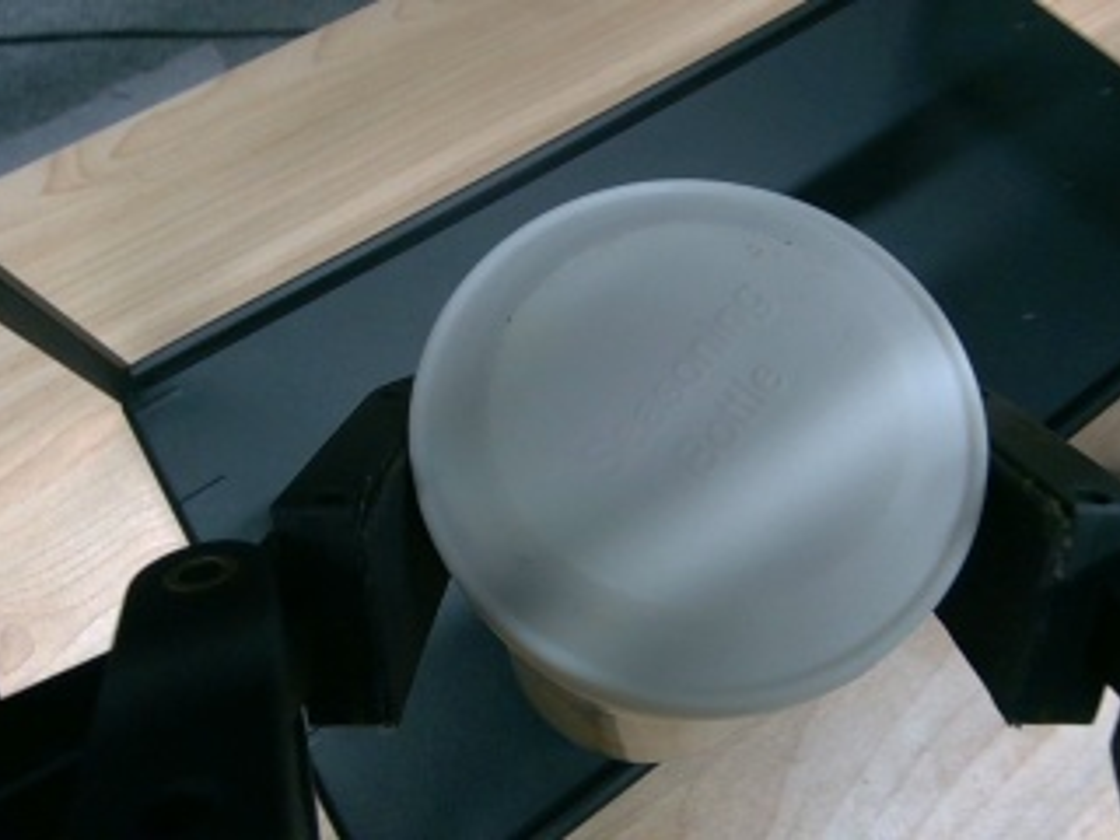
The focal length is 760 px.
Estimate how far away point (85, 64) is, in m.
1.458
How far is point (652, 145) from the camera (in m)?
0.339
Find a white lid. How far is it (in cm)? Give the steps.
Position in the image: (701, 432)
Edges: (411, 449), (985, 449)
Apparent size = 985 − 411 = 574 px
True size ≈ 6.2 cm
Depth = focal length × true size ÷ apparent size = 760 × 6.2 ÷ 574 = 8.2 cm
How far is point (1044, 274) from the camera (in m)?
0.310
